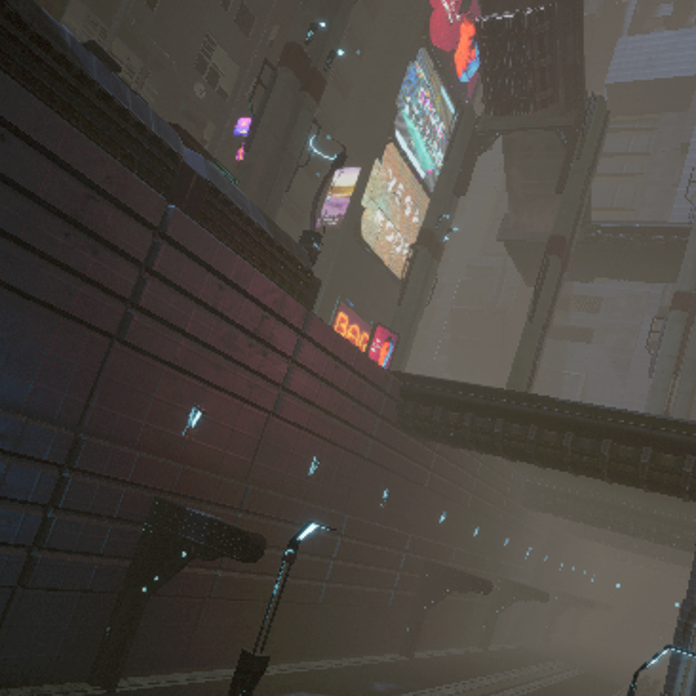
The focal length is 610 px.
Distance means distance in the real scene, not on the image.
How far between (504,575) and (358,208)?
26.9 meters

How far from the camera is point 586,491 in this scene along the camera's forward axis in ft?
128

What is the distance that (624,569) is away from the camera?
68.6 metres

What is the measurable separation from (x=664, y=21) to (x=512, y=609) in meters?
70.0

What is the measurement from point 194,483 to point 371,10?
37.7 meters

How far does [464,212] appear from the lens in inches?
2946

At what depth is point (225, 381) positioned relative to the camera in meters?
17.7

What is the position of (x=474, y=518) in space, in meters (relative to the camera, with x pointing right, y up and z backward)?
(7.64, -10.30, -34.97)

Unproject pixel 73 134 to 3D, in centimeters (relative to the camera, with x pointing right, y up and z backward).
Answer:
(-561, 427, -1377)

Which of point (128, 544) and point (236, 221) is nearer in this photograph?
point (128, 544)

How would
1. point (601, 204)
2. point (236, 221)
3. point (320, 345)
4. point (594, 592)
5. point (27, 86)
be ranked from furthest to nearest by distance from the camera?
point (594, 592) > point (601, 204) > point (320, 345) > point (236, 221) > point (27, 86)

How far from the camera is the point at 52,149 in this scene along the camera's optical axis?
13441mm

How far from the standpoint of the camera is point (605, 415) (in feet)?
68.1

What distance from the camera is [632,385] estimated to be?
146 feet

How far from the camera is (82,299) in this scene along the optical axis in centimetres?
1416

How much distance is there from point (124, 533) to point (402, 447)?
13.7 meters

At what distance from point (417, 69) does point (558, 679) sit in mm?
40195

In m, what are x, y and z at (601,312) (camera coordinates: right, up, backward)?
(21.74, 2.75, -51.40)

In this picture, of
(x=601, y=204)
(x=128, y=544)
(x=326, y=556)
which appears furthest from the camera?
(x=601, y=204)

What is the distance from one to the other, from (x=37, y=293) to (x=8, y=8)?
5.34 metres

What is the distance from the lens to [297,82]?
25247 mm

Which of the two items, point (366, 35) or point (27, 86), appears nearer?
point (27, 86)

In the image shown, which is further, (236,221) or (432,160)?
(432,160)
